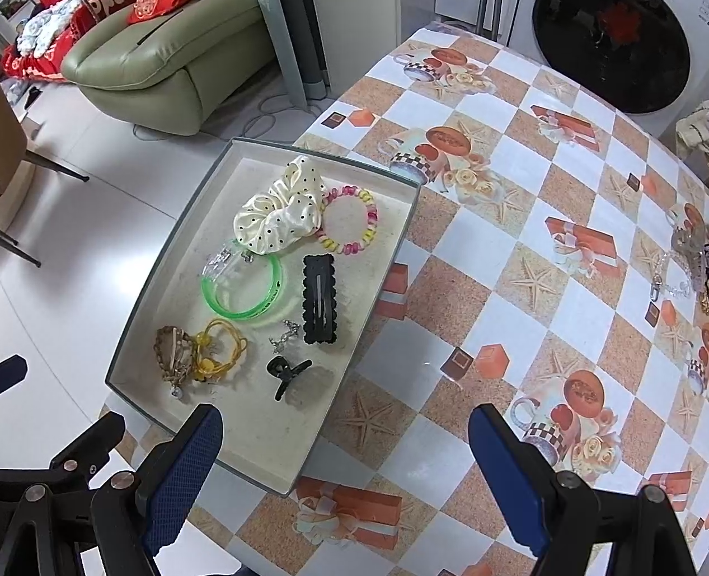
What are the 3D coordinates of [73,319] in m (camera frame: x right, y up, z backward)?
(-1.035, -0.090, -0.959)

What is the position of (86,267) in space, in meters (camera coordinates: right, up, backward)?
(-1.011, 0.103, -1.019)

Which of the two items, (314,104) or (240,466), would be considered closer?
(240,466)

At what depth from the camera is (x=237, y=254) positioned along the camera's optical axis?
326 millimetres

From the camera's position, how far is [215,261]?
304mm

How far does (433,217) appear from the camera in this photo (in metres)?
0.330

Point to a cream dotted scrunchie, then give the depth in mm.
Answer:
[277, 209], 303 mm

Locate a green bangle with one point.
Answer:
[240,293]

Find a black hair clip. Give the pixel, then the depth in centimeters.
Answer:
(319,301), 29.9 centimeters

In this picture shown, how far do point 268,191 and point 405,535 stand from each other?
361mm

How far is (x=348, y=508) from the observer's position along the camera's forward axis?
25.2 cm

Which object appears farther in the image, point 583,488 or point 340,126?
point 340,126

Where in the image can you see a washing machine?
[616, 34]

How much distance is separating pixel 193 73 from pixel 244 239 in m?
0.788

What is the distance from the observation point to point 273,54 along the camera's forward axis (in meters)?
1.067

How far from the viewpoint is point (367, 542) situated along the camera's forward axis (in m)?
0.239

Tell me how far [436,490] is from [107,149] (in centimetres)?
174.9

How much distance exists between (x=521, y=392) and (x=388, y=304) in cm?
14.6

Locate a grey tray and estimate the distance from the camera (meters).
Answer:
(151, 293), 0.300 meters

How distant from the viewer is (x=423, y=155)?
354 millimetres

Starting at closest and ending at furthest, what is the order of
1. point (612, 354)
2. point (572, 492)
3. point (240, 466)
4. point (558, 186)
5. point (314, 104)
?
point (572, 492) → point (240, 466) → point (612, 354) → point (558, 186) → point (314, 104)

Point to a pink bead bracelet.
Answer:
(350, 220)

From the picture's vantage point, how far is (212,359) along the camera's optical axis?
0.295 metres
